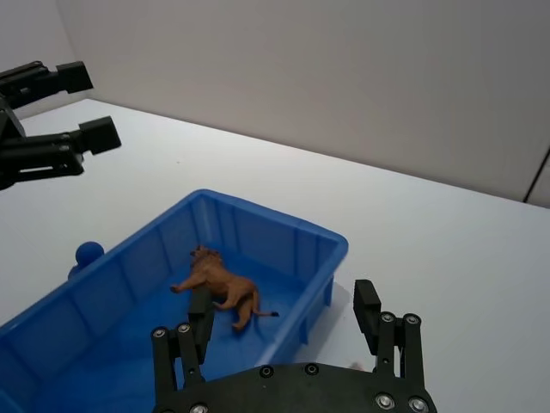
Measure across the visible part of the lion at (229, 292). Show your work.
Real span ≈ 8.5 cm
Edge pixels: (191, 268), (265, 315)
Span in the image = √((265 - 191)² + (315 - 268)²) = 88 px
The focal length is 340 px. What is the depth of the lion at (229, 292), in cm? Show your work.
Distance = focal length × real span / span in the image = 340 × 8.5 / 88 = 32.8 cm
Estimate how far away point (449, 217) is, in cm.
43.2
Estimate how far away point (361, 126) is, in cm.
52.6
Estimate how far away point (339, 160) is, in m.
0.56
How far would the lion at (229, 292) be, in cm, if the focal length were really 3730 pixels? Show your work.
Distance = focal length × real span / span in the image = 3730 × 8.5 / 88 = 360.3 cm
